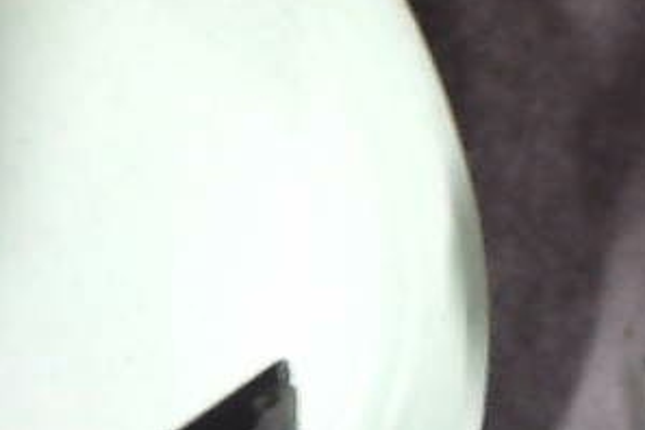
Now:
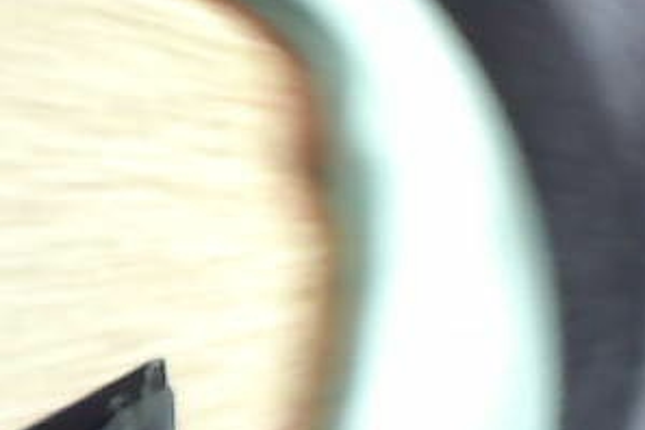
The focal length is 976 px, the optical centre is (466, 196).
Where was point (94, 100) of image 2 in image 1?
out of view
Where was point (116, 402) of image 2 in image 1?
on the gripper
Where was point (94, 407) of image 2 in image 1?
on the gripper
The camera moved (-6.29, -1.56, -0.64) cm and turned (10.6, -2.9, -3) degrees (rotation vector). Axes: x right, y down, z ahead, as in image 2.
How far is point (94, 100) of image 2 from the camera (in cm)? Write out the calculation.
Same point in image 1: out of view, so can't triangulate
Depth by eye ≈ 20.5 cm
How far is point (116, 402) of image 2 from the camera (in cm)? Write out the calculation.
Same point in image 1: it moves with the camera, so can't triangulate
Depth by eye ≈ 11.2 cm
